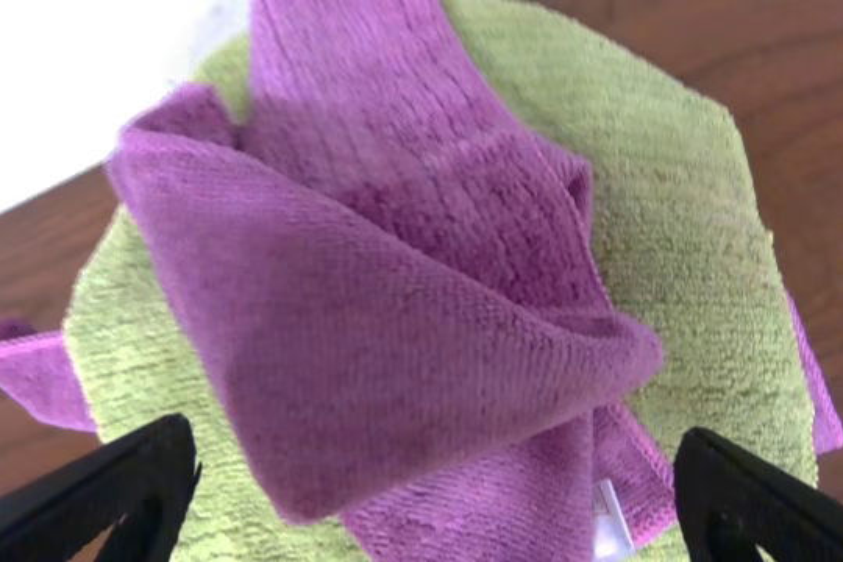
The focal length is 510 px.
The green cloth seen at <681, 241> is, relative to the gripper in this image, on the right.
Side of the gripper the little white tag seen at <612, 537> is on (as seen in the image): right
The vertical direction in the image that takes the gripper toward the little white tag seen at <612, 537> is down.
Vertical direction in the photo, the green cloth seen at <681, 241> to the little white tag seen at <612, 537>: down.
